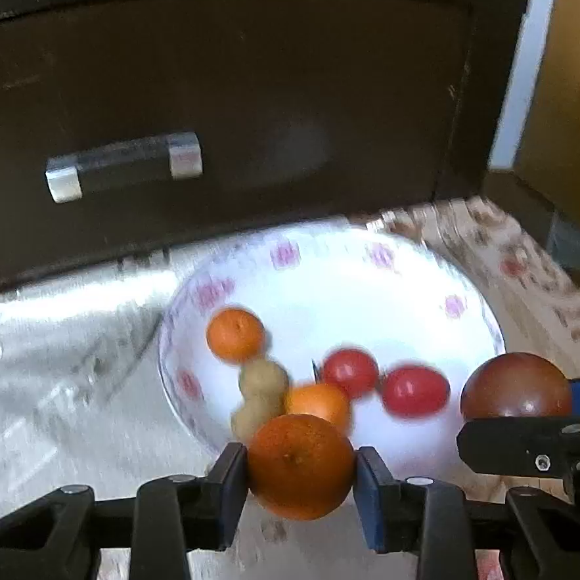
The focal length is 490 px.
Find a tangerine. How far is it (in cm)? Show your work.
Position in the image: (236, 335)
Edge pixels: (208, 347), (262, 323)
Size in pixels = sqrt((262 - 208)^2 + (347 - 323)^2) = 59 px
Physical size: about 3.1 cm
Distance from the camera = focal length * physical size / size in pixels = 490 * 3.1 / 59 = 25.7 cm
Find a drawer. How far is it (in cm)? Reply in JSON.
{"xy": [142, 83], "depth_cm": 23.5}
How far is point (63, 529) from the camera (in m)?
0.074
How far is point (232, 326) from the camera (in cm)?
25.4
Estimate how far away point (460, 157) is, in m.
0.346
